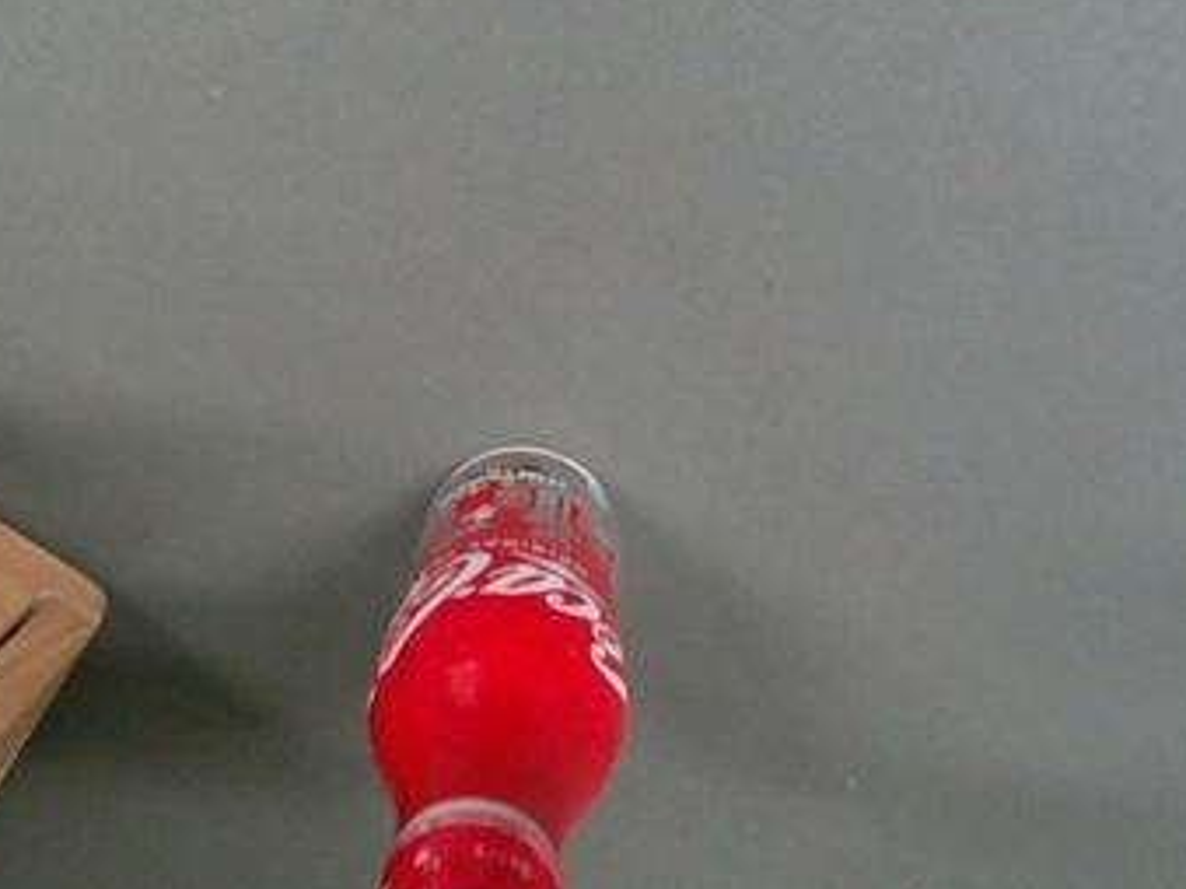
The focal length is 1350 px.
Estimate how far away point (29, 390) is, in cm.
36.6
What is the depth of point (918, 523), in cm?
37.0
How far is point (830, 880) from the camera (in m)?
0.406
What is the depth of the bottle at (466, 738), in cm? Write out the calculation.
Physical size ≈ 5.0 cm
Endpoints: (369, 738), (624, 738)
Size in pixels = 624 - 369 = 255 px
Distance from the camera = focal length × physical size / size in pixels = 1350 × 5.0 / 255 = 26.5 cm
